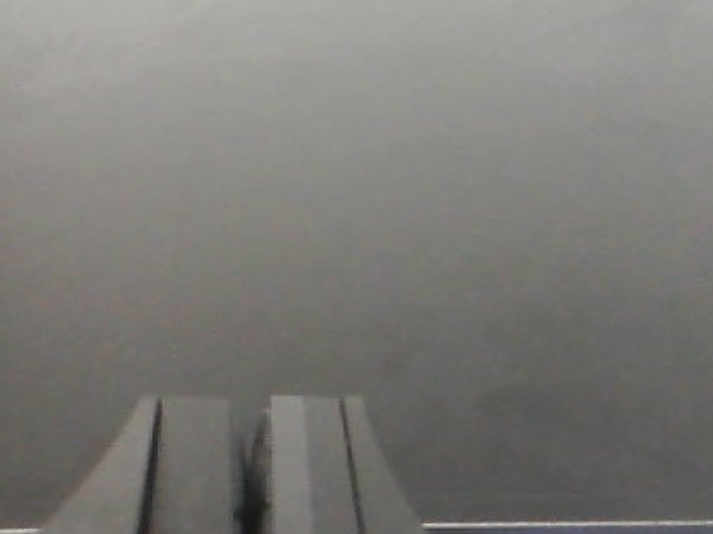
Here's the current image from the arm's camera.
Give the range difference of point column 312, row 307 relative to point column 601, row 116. -4.5 inches
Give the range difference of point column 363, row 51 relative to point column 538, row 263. 6.6 inches
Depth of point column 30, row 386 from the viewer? 11.6 inches
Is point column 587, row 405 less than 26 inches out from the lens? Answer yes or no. yes
